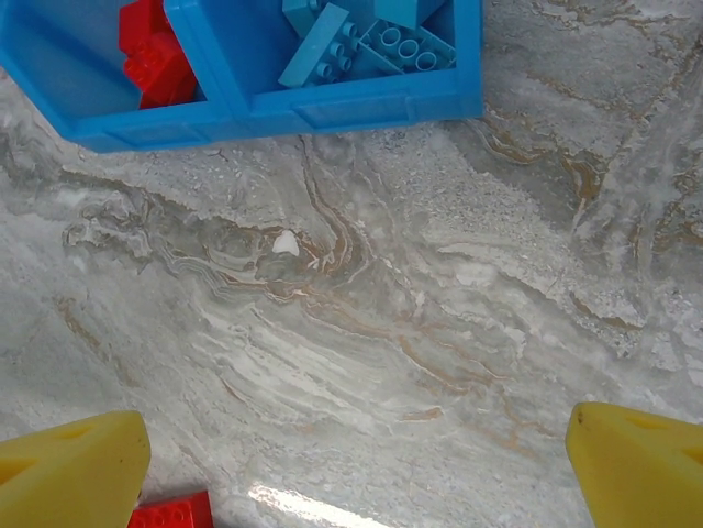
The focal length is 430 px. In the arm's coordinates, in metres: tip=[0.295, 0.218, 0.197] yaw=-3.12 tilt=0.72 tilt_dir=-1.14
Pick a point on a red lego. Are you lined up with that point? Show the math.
Red lego: pixel (187, 512)
Spot straight below the gripper: (454, 380)
Error right in the picture ≈ -0.177 m
Error up in the picture ≈ -0.085 m
Picture right, in the arm's axes = (cos(yaw), sin(yaw)) = (cos(-3.12), sin(-3.12)) = (-1.000, -0.022)
Picture up, in the arm's axes = (-sin(yaw), cos(yaw)) = (0.022, -1.000)
Move = error right × picture right + error up × picture up = -0.177 × (-1.000, -0.022) + (-0.085) × (0.022, -1.000) = (0.175, 0.089) m
Goal = tip + move = (0.295, 0.218) + (0.175, 0.089) = (0.470, 0.307) m
Length of the move = √(0.175² + 0.089²) = 0.196 m
Lined up (within 0.02 m)? 0.196 ≥ 0.02, so no
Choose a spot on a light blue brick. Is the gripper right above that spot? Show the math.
Light blue brick: pixel (321, 61)
Spot straight below the gripper: (454, 380)
Error right in the picture ≈ -0.069 m
Error up in the picture ≈ 0.209 m
Picture right, in the arm's axes = (cos(yaw), sin(yaw)) = (cos(-3.12), sin(-3.12)) = (-1.000, -0.022)
Picture up, in the arm's axes = (-sin(yaw), cos(yaw)) = (0.022, -1.000)
Move = error right × picture right + error up × picture up = -0.069 × (-1.000, -0.022) + 0.209 × (0.022, -1.000) = (0.074, -0.207) m
Goal = tip + move = (0.295, 0.218) + (0.074, -0.207) = (0.369, 0.011) m
Length of the move = √(0.074² + (-0.207)²) = 0.220 m
Lined up (within 0.02 m)? 0.220 ≥ 0.02, so no
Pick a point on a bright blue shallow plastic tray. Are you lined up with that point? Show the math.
Bright blue shallow plastic tray: pixel (59, 52)
Spot straight below the gripper: (454, 380)
Error right in the picture ≈ -0.258 m
Error up in the picture ≈ 0.236 m
Picture right, in the arm's axes = (cos(yaw), sin(yaw)) = (cos(-3.12), sin(-3.12)) = (-1.000, -0.022)
Picture up, in the arm's axes = (-sin(yaw), cos(yaw)) = (0.022, -1.000)
Move = error right × picture right + error up × picture up = -0.258 × (-1.000, -0.022) + 0.236 × (0.022, -1.000) = (0.263, -0.230) m
Goal = tip + move = (0.295, 0.218) + (0.263, -0.230) = (0.558, -0.012) m
Length of the move = √(0.263² + (-0.230)²) = 0.349 m
Lined up (within 0.02 m)? 0.349 ≥ 0.02, so no
